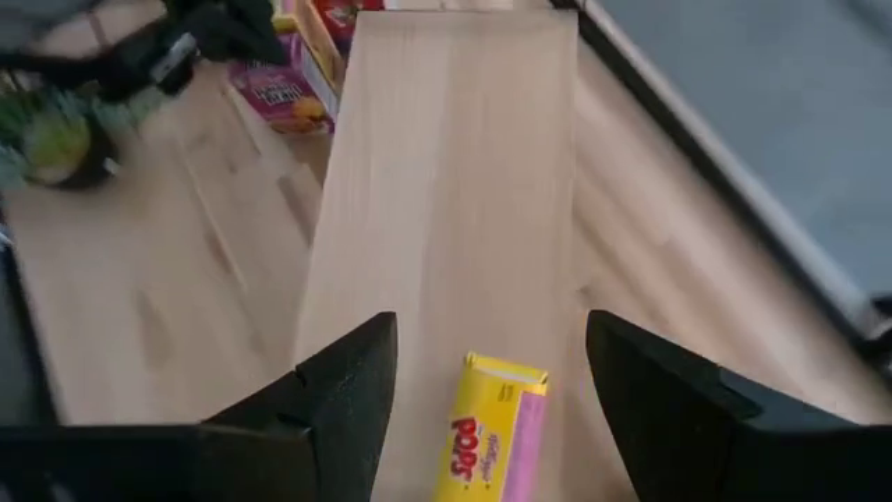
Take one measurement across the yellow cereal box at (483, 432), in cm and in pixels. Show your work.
Physical size ≈ 3.8 cm
Edges: (449, 426), (538, 442)
Size in pixels = √((538 − 449)² + (442 − 426)²) = 90 px
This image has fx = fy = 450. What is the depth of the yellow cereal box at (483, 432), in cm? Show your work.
Distance from the camera = focal length × physical size ÷ size in pixels = 450 × 3.8 ÷ 90 = 19.0 cm
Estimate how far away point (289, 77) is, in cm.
44.7
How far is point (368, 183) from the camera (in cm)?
36.7
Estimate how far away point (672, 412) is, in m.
0.071
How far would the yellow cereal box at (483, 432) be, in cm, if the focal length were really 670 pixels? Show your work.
Distance from the camera = focal length × physical size ÷ size in pixels = 670 × 3.8 ÷ 90 = 28.3 cm
